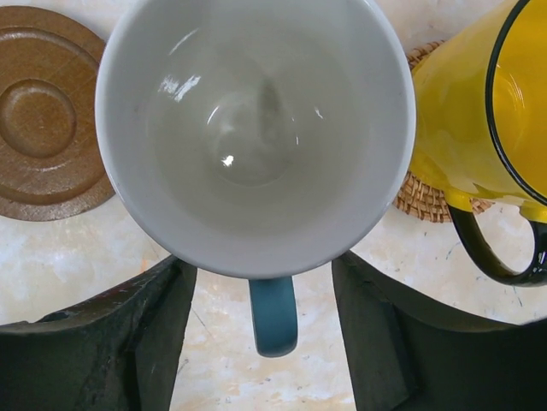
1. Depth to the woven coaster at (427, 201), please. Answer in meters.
Roughly 0.203 m
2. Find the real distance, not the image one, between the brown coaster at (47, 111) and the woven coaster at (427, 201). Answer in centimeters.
Roughly 22.1 cm
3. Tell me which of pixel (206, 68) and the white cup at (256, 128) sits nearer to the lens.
Pixel (206, 68)
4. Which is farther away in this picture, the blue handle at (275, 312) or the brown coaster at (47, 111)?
The brown coaster
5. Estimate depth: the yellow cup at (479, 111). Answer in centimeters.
Roughly 11.4 cm
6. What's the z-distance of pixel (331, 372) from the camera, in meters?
Roughly 0.218 m
